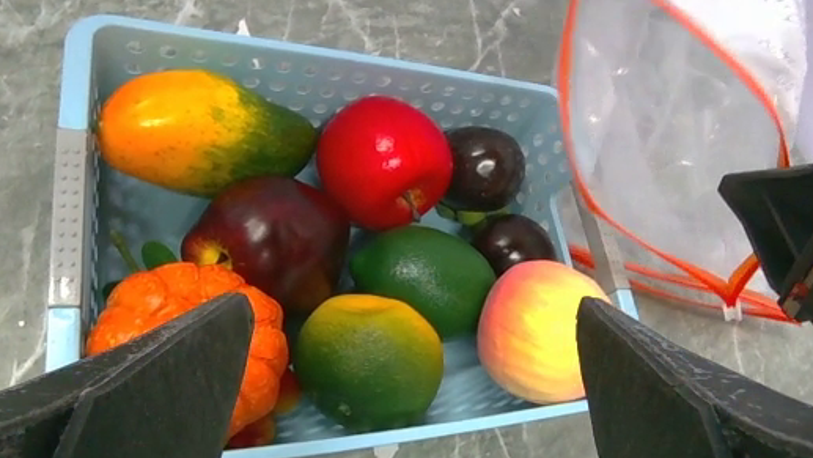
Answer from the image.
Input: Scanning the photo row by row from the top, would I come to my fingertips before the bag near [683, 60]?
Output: No
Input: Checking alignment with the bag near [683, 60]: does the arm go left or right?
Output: Right
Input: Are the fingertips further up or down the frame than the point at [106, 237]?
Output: Down
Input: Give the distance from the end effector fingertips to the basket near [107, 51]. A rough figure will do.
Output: 239 mm
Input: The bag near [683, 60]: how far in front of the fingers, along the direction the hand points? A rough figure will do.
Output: 204 mm
